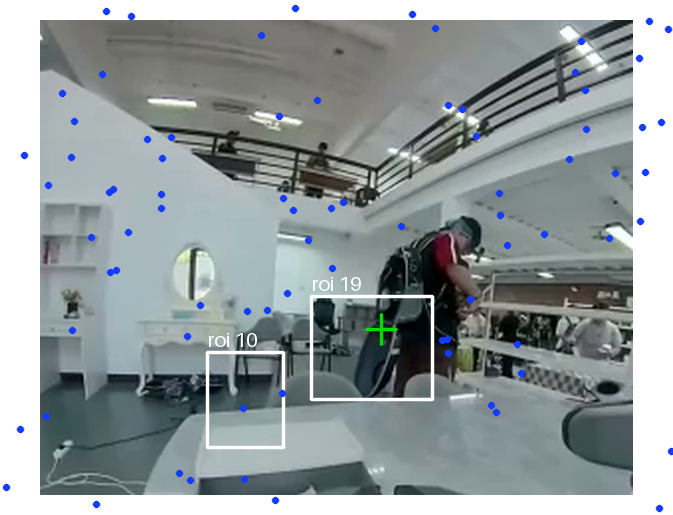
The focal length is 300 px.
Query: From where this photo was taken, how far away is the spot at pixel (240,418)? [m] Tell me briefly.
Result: Around 0.66 m.
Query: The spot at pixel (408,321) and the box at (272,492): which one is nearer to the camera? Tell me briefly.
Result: Looks like the box at (272,492).
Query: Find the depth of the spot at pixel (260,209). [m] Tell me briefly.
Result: Looks like 3.64 m.
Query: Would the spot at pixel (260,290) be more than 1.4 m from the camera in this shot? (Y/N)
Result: Y
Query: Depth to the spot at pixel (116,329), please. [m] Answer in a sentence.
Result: The depth is 2.87 m.
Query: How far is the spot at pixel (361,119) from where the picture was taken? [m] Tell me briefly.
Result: Close to 6.80 m.
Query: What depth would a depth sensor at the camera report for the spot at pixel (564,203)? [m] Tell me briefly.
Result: 3.34 m, roughly.
